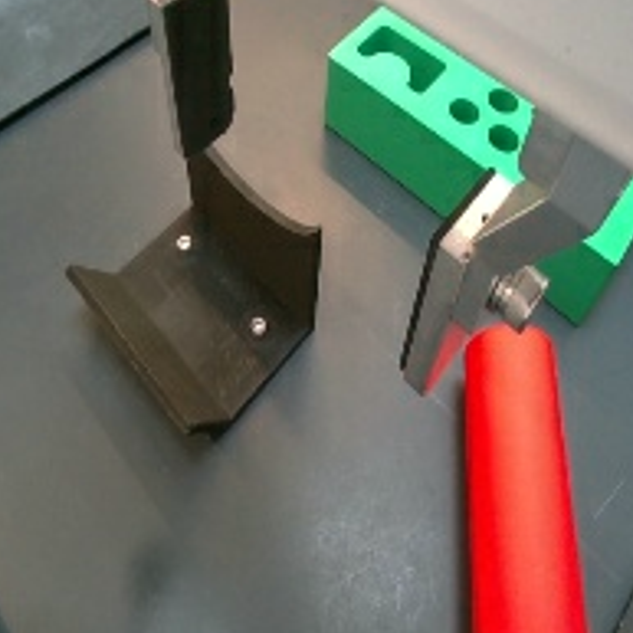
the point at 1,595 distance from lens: 258 millimeters
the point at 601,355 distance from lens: 351 millimeters
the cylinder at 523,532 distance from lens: 246 millimeters
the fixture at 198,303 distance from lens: 340 millimeters
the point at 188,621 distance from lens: 260 millimeters
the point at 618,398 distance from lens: 337 millimeters
